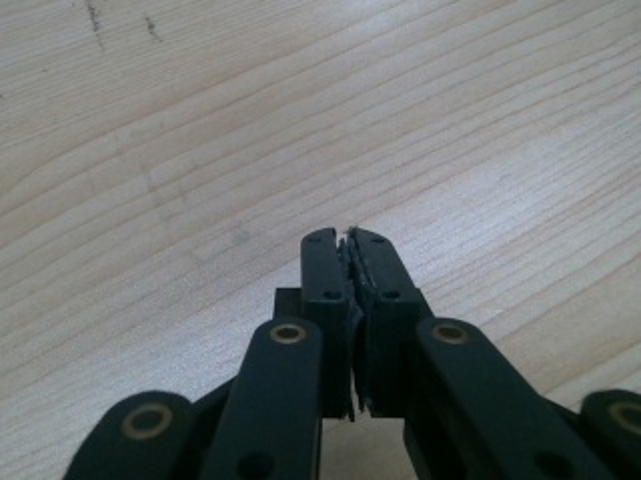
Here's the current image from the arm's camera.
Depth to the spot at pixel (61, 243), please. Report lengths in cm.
~13.6 centimetres
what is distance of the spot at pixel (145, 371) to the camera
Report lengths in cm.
~12.0 centimetres
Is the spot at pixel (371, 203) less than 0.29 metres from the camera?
yep
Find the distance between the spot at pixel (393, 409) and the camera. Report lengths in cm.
~8.0 centimetres
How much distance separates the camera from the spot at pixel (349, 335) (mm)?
~80 millimetres
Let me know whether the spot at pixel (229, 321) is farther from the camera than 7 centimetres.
yep
